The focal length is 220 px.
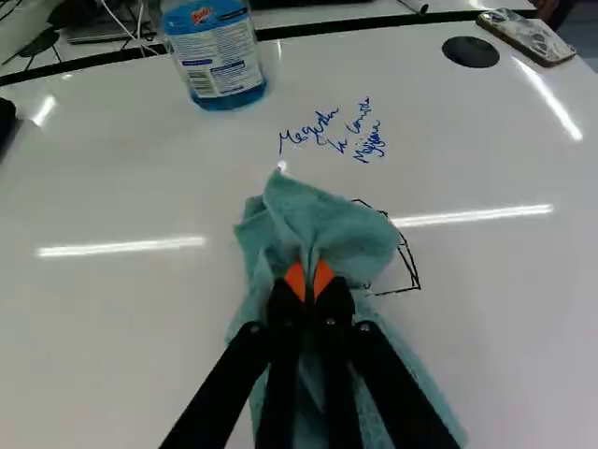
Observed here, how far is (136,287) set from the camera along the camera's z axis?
22.5 cm

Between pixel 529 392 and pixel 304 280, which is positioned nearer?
pixel 304 280

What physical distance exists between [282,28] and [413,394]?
0.546m

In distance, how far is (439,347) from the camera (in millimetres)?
192

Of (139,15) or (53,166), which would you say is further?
(139,15)

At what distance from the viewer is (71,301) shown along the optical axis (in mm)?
221

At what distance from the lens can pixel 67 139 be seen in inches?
12.46

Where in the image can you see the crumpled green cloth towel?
[322,220]

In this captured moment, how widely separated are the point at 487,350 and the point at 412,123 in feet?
0.899

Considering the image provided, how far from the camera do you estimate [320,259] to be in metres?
0.169

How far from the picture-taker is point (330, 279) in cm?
14.8

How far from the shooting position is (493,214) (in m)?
0.241

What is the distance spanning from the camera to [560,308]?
0.199 meters

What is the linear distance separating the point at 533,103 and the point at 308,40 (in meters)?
0.363

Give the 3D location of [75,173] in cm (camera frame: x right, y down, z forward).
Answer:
(-31.0, -7.8, 29.0)

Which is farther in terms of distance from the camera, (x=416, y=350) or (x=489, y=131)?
(x=489, y=131)

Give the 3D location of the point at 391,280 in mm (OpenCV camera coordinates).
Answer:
(82, 47, 218)

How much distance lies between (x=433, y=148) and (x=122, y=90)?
48.3 centimetres
